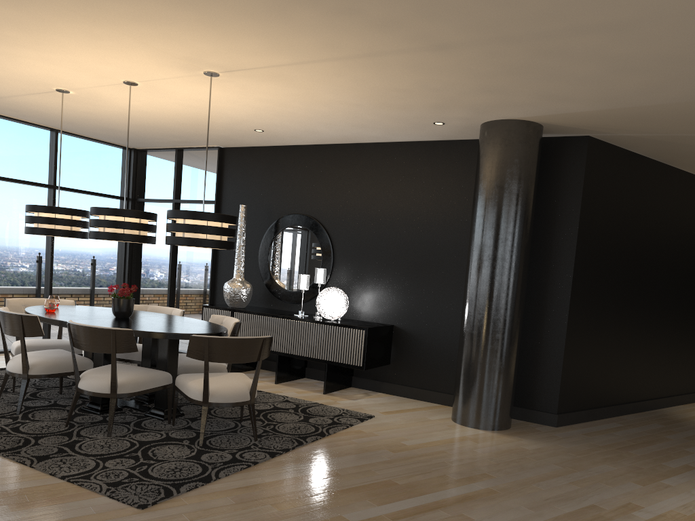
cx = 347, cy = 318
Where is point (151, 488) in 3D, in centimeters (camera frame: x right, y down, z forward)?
(-112, 97, 341)

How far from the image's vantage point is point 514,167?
17.0 ft

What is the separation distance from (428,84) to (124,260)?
556cm

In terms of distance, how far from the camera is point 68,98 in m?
5.73

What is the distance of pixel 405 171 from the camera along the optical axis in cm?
640

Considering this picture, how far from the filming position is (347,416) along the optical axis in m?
5.39

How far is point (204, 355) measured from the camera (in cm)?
419

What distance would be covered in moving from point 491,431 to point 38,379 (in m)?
4.36

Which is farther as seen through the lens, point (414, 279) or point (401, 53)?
point (414, 279)

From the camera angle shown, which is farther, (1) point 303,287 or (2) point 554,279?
(1) point 303,287

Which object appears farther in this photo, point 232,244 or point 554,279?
point 554,279

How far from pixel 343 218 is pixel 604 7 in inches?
161

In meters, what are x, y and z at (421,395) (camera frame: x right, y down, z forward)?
(0.78, 0.82, 6.38)

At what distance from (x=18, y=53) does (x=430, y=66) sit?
3041mm

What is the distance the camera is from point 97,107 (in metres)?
6.00

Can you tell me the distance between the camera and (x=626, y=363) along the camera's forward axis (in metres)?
6.42

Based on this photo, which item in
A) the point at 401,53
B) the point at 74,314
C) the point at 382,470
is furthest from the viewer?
the point at 74,314

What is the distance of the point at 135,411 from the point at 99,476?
1.51 metres

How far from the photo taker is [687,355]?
734cm

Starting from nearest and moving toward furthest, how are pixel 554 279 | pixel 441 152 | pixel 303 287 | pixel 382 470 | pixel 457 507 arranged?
pixel 457 507 → pixel 382 470 → pixel 554 279 → pixel 441 152 → pixel 303 287

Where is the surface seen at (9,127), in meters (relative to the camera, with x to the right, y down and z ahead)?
(-3.89, -2.20, 6.90)

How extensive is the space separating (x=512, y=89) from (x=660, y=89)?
0.98 metres

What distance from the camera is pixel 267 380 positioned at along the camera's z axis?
266 inches
